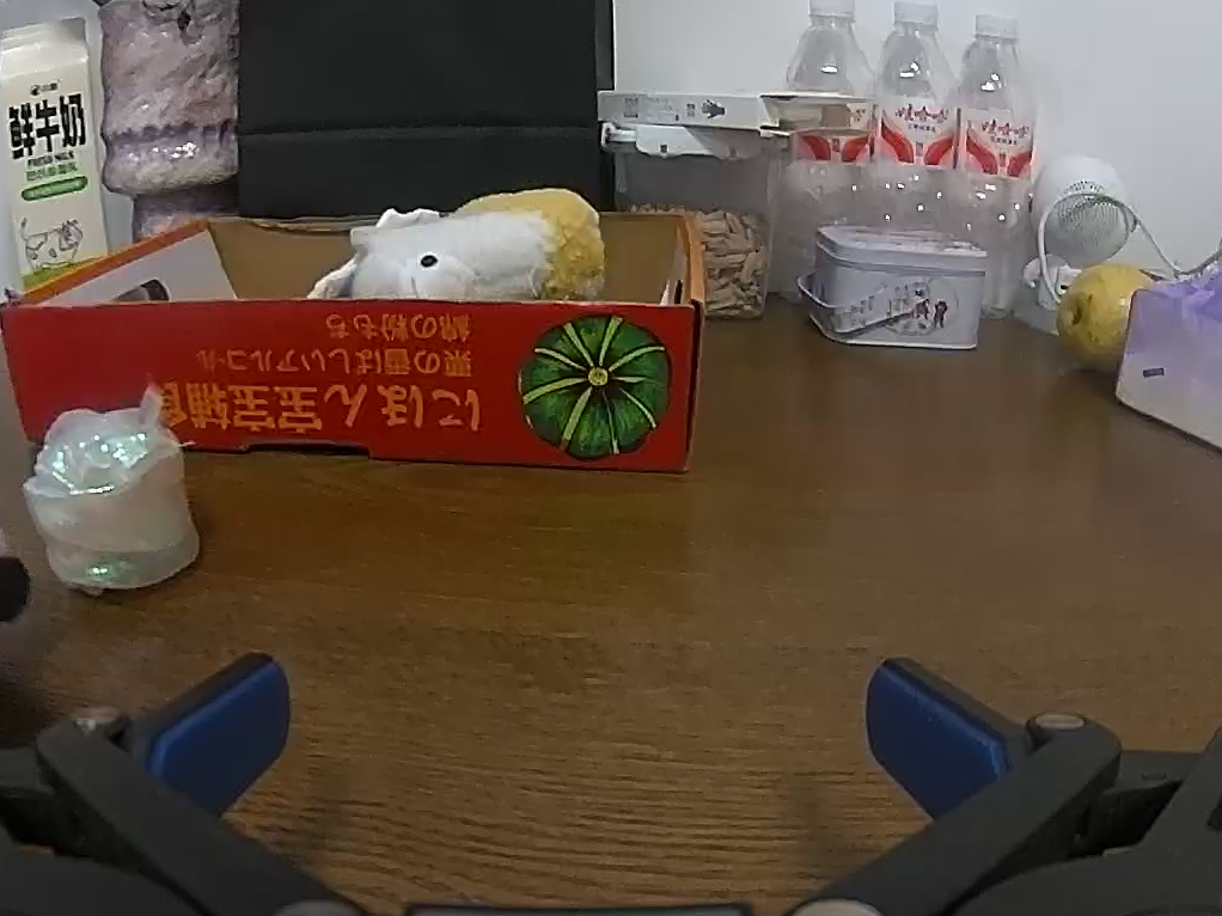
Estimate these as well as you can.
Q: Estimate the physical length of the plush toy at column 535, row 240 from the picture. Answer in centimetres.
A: 11.0 centimetres
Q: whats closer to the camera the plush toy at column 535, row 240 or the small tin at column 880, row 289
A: The plush toy
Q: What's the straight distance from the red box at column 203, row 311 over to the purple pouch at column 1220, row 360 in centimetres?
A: 49.6 centimetres
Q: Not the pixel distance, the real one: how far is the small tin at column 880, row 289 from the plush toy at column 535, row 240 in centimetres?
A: 25.0 centimetres
